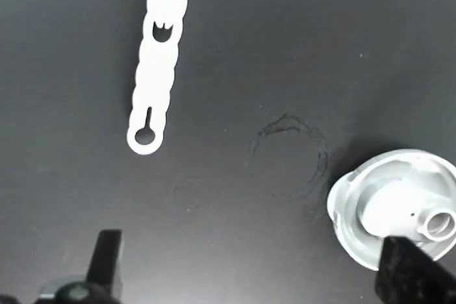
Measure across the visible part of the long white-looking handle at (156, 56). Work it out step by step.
Physical size ≈ 2.3 cm
Edge pixels: (138, 54), (177, 59)
Size in the image = √((177 − 138)² + (59 − 54)²) = 39 px
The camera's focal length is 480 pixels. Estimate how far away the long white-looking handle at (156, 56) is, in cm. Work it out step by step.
Distance = focal length × physical size / size in the image = 480 × 2.3 / 39 = 28.3 cm
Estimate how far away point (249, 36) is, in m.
0.288
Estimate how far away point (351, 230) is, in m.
0.330
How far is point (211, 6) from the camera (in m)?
0.279
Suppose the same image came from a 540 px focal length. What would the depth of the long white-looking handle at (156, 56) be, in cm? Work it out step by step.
Distance = focal length × physical size / size in the image = 540 × 2.3 / 39 = 31.8 cm
